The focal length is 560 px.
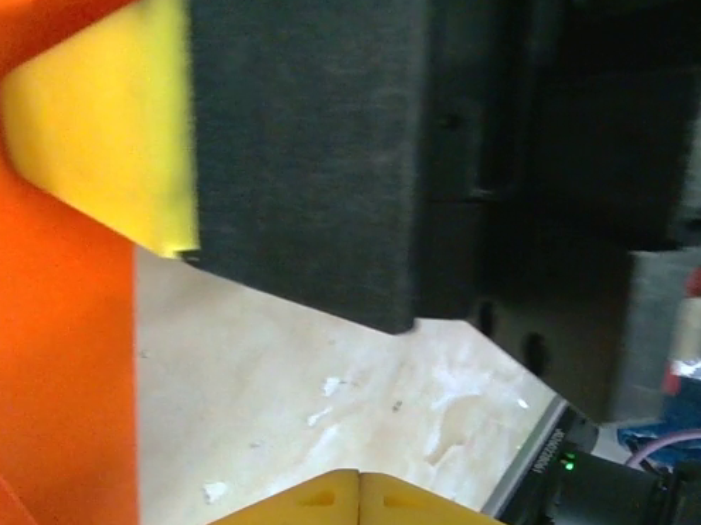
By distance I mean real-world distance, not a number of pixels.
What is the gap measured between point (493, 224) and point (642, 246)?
0.029 meters

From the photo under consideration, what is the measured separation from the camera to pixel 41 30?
0.096m

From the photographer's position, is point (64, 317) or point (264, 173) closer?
point (264, 173)

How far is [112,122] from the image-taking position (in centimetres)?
7.4

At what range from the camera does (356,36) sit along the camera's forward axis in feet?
0.236

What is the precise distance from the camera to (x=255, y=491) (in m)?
0.152

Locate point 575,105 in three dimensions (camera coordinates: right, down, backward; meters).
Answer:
(0.031, -0.021, -0.077)

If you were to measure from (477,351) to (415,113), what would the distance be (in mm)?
196

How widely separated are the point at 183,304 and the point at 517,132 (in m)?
0.080

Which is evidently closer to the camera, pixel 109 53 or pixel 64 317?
pixel 109 53

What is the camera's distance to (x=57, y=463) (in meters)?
0.107

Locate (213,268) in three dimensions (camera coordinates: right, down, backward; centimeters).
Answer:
(-1.9, 0.1, -7.7)

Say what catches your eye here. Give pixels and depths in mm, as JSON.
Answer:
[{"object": "black block", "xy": [308, 139], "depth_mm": 74}]

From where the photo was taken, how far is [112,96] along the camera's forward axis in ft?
0.240

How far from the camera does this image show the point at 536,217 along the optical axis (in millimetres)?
82

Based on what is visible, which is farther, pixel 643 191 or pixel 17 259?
pixel 17 259

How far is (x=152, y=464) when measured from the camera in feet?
0.409

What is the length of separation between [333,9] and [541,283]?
4.6 cm
